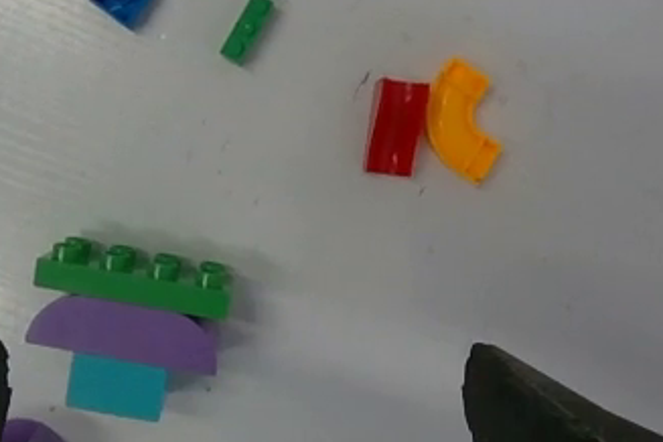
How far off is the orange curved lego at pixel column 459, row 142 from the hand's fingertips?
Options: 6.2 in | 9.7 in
6.2 in
